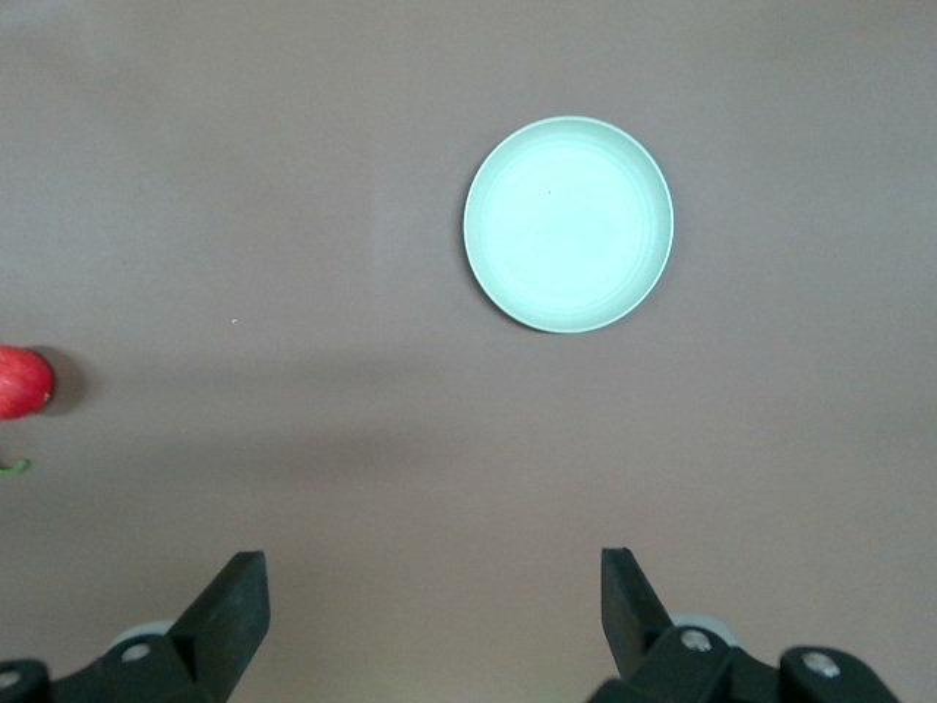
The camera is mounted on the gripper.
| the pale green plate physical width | 226 mm |
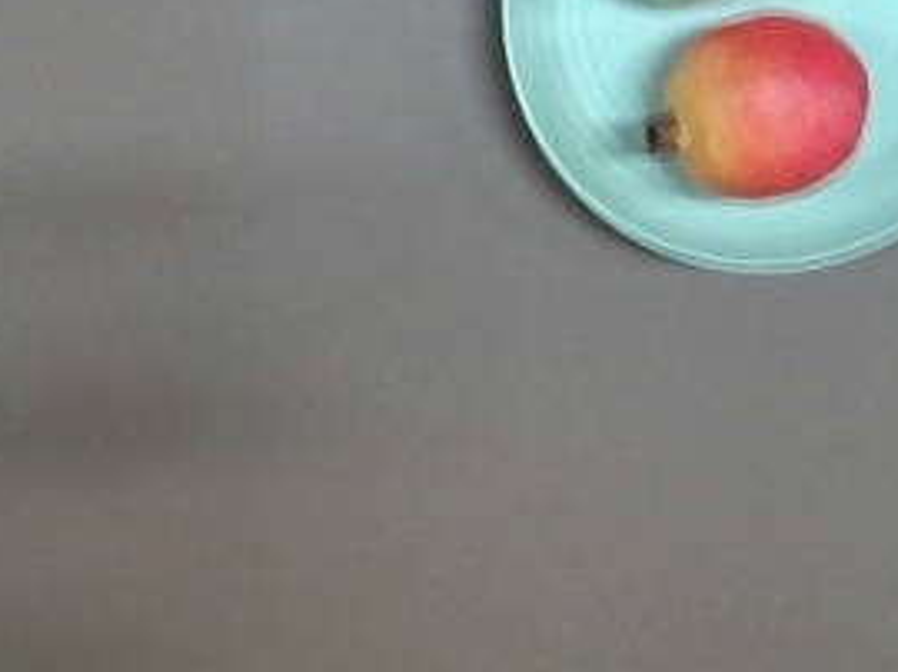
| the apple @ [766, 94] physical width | 75 mm |
